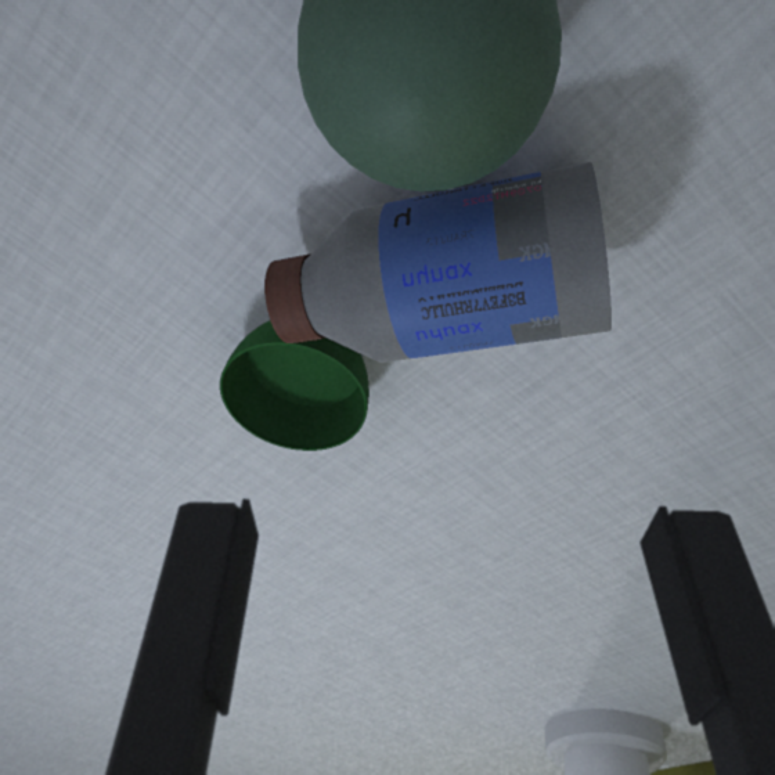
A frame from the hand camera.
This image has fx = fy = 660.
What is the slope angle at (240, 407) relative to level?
~85°
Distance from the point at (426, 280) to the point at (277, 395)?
~129mm
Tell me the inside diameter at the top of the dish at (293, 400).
~60mm
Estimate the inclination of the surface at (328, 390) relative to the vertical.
~90°
